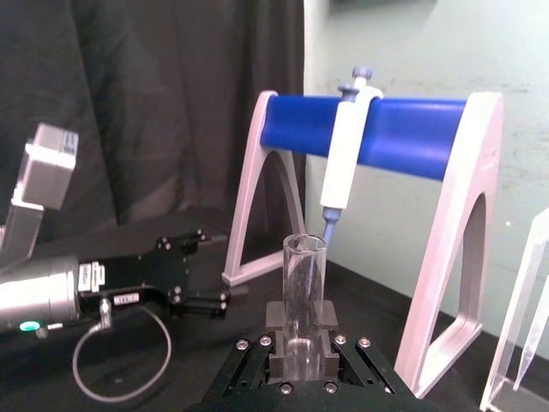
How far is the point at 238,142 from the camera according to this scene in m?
0.818

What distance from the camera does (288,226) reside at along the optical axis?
3.136 ft

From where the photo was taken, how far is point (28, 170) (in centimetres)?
20.6

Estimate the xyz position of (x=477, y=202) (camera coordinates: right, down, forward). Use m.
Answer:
(0.185, -0.003, 0.305)

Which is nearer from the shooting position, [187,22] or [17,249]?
[17,249]

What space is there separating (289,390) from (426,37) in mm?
720

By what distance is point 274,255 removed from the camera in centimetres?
58.1

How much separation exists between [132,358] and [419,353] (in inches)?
11.63

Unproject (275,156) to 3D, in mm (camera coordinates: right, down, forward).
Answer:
(2, -74, 503)

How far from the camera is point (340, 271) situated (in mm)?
548

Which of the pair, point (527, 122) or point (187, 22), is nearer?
point (527, 122)

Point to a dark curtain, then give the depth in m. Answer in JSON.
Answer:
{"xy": [154, 103], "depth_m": 0.698}

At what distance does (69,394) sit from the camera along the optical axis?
32.8 cm

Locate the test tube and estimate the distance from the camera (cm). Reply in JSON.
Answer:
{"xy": [304, 283], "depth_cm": 14.0}

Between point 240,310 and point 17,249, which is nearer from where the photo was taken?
point 17,249

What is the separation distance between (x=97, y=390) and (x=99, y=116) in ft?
1.620

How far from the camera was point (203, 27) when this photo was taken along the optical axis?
0.706 meters

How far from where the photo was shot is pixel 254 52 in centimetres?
77.2

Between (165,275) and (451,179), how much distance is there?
0.267 m
